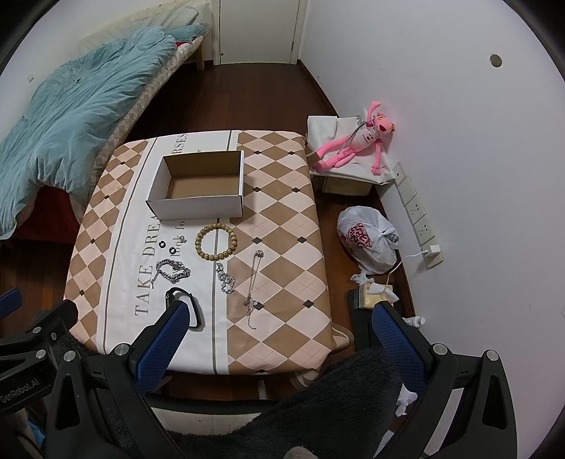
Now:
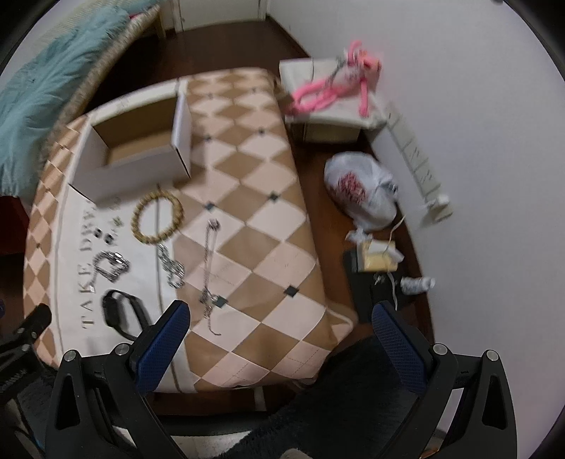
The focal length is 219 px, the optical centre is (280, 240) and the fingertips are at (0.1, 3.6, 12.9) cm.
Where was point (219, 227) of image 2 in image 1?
[263, 256]
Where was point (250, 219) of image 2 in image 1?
[285, 253]
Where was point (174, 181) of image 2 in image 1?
[230, 218]
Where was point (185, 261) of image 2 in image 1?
[236, 276]
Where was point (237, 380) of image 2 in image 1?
[262, 363]
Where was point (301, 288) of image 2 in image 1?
[315, 303]
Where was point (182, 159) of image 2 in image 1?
[242, 204]
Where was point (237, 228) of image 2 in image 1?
[275, 258]
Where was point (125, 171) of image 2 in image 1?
[195, 203]
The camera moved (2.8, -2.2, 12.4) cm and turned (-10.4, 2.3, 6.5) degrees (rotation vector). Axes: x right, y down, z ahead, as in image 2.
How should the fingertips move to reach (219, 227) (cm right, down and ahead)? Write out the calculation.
Match in image 1: (263, 256)
Lens distortion: small
Without the rotation = (263, 256) rotated by (10.4, -2.3, -6.5) degrees = (254, 219)
Shift in x = 254 - 219 = 35 px
Pixels from centre = 254 - 280 = -26 px
Depth = (focal length * move right - pixels from centre * move ahead) / shift = (219 * 2.8 - (-26) * 12.4) / 35 = (613.2 - (-322.4)) / 35 = 935.6 / 35 = 26.7 cm
Right of the camera ~ -7.7 cm
Down from the camera ~ -1.7 cm
From the fingertips = (right, down, depth) - fingertips = (-7.7, -1.7, 26.7) - (0.1, 3.6, 12.9) = (-7.8, -5.3, 13.8) cm
Would closing now pinch that exact spot? no
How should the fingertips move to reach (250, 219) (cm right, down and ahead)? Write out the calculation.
Match in image 1: (285, 253)
Lens distortion: small
Without the rotation = (285, 253) rotated by (10.4, -2.3, -6.5) degrees = (275, 213)
Shift in x = 275 - 250 = 25 px
Pixels from centre = 275 - 280 = -5 px
Depth = (focal length * move right - pixels from centre * move ahead) / shift = (219 * 2.8 - (-5) * 12.4) / 25 = (613.2 - (-62)) / 25 = 675.2 / 25 = 27.0 cm
Right of the camera = (x - centre x) * depth / focal length = (250 - 280) * 27.0 / 219 = -3.7 cm
Down from the camera = (y - centre y) * depth / focal length = (219 - 240) * 27.0 / 219 = -2.6 cm
From the fingertips = (right, down, depth) - fingertips = (-3.7, -2.6, 27.0) - (0.1, 3.6, 12.9) = (-3.8, -6.2, 14.1) cm
Would closing now pinch that exact spot? no
